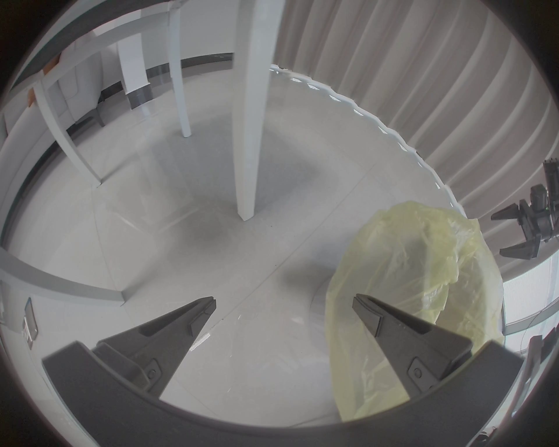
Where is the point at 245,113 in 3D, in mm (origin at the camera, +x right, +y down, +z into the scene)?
(-36, -115, 133)

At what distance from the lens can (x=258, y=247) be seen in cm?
32.0

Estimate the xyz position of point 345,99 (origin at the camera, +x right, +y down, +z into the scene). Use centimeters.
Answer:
(51.5, -97.9, 91.9)

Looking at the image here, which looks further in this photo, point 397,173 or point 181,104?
point 397,173

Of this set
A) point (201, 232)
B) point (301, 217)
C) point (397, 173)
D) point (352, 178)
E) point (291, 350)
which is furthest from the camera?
point (397, 173)

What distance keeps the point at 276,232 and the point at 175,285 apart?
24.1 cm

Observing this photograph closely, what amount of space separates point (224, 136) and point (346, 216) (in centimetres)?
47.4

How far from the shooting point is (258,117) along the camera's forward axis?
14.0 cm

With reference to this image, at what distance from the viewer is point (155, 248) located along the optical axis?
0.27m

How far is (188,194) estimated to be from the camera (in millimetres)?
335

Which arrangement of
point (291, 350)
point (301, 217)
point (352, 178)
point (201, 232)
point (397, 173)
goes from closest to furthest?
point (291, 350), point (201, 232), point (301, 217), point (352, 178), point (397, 173)

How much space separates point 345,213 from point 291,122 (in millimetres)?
458

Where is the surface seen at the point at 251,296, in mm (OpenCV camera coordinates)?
(-56, 141, 275)

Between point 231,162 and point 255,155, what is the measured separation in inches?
9.87

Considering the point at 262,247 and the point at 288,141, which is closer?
the point at 262,247

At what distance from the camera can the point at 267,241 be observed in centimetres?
33.1

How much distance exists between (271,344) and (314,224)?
0.928ft

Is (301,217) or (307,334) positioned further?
(301,217)

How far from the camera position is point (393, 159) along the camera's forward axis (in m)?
0.68

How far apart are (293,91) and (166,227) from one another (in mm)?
1057

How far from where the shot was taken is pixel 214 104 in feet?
1.76

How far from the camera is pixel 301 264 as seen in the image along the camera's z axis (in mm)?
326

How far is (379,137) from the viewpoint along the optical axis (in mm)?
769
